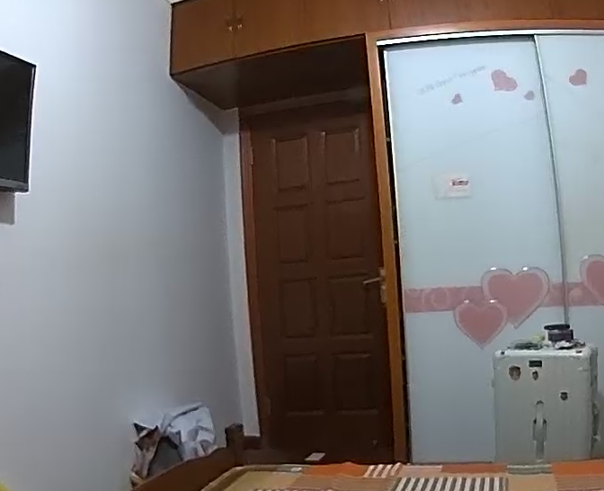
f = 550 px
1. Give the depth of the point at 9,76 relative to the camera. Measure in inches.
Around 60.4 in
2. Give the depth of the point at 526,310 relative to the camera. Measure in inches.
Around 84.4 in
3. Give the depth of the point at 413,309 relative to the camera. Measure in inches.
Around 90.7 in
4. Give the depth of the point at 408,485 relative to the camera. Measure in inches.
Around 50.3 in
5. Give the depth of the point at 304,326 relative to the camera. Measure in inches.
Around 120.1 in
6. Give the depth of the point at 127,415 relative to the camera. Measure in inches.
Around 81.3 in
